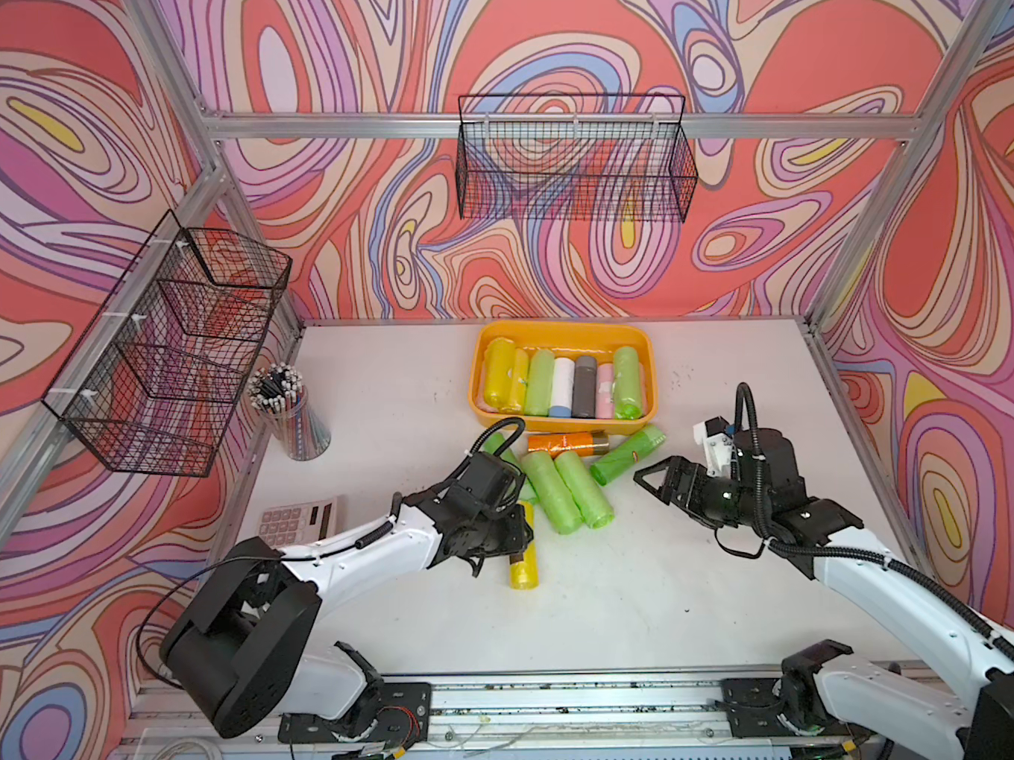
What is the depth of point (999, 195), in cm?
77.2
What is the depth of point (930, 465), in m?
0.922
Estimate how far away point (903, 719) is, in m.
0.529
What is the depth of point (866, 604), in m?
0.535
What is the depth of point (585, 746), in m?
0.725
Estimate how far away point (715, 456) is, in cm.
77.0
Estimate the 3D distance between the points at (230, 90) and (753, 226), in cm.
96.0
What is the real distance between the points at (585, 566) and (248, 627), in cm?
54.0
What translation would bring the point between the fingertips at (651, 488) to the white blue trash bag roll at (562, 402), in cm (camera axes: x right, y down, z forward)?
-12.3, -11.9, 20.1
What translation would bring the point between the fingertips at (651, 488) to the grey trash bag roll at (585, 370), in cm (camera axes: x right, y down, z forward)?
-7.4, -18.0, 26.1
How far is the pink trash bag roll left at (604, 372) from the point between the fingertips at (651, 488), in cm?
30.4
